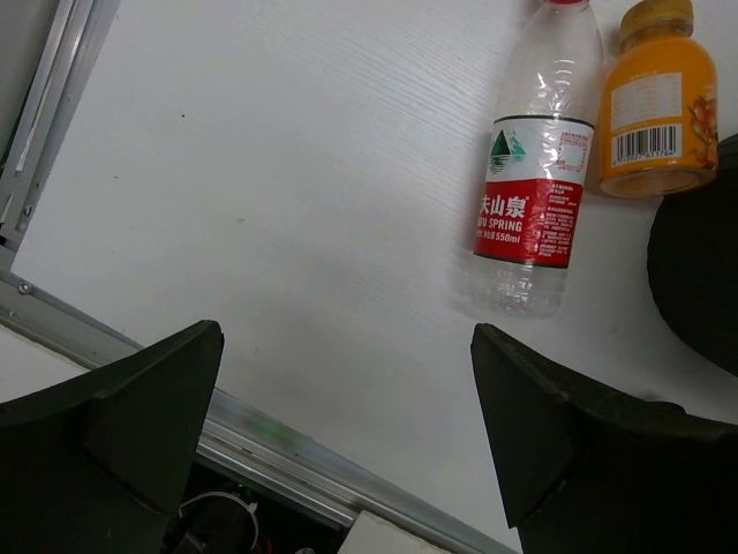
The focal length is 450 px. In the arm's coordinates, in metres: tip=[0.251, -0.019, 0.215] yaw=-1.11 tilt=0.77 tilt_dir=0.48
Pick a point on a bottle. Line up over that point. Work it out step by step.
Bottle: at (549, 95)
Going straight down, the gripper lands at: (362, 271)
Error right in the picture ~ 0.116 m
Error up in the picture ~ 0.113 m
Picture right, in the arm's axes = (cos(yaw), sin(yaw)) = (cos(-1.11), sin(-1.11)) = (0.445, -0.896)
Picture up, in the arm's axes = (-sin(yaw), cos(yaw)) = (0.896, 0.445)
Move = error right * picture right + error up * picture up = 0.116 * (0.445, -0.896) + 0.113 * (0.896, 0.445) = (0.153, -0.054) m
Target = tip + move = (0.251, -0.019) + (0.153, -0.054) = (0.404, -0.073) m
Distance to move = sqrt(0.153**2 + (-0.054)**2) = 0.162 m
Lined up before moving (within 0.02 m)? 0.162 >= 0.02, so no
